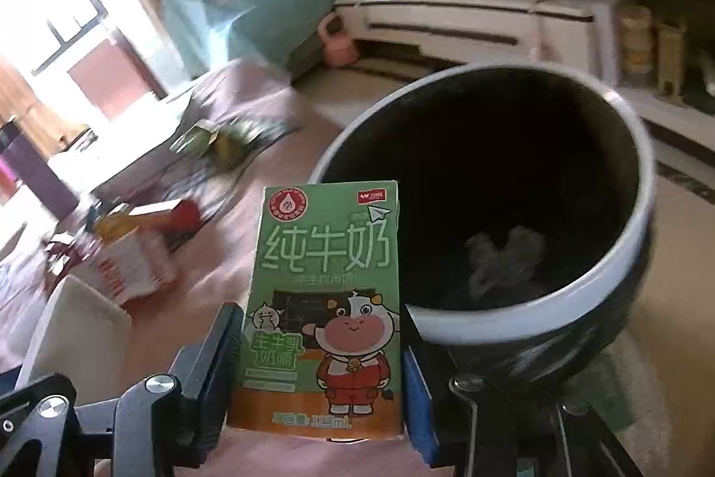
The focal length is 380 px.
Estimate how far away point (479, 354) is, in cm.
13.3
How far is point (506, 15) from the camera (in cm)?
81.4
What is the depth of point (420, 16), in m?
1.116
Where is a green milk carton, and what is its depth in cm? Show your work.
Pixel: (324, 309)
Opposite edges: (245, 313), (399, 310)
Apparent span = √((399 − 245)² + (313 − 310)²) = 154 px
Actual span ≈ 4.5 cm
Depth = focal length × actual span / apparent span = 380 × 4.5 / 154 = 11.1 cm
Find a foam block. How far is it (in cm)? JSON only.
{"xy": [77, 334], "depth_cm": 15.0}
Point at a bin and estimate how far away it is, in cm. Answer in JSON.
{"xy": [633, 236], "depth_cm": 10.7}
